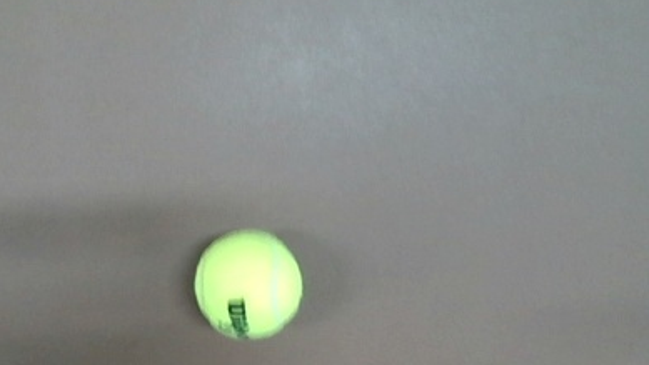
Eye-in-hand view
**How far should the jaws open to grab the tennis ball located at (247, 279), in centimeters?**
It's about 6.5 cm across.

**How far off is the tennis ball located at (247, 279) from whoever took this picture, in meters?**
Somewhere near 0.387 m.

